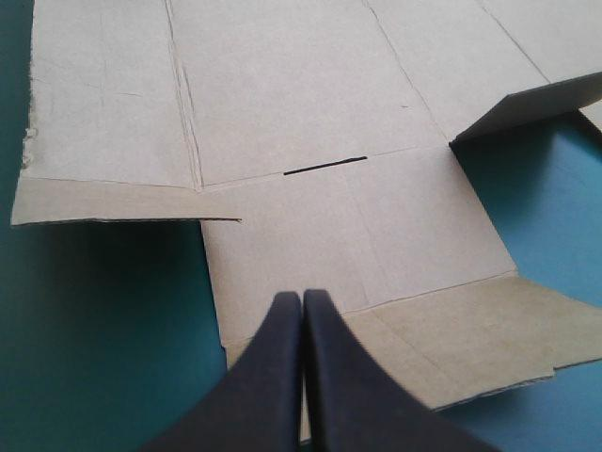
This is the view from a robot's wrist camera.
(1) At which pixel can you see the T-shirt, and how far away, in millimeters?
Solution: No T-shirt in view, so I can't say.
(2) Give me the direct distance from the point at (303, 46) to the point at (183, 267).
Solution: Looks like 215 millimeters.
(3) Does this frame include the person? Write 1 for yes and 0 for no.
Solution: 0
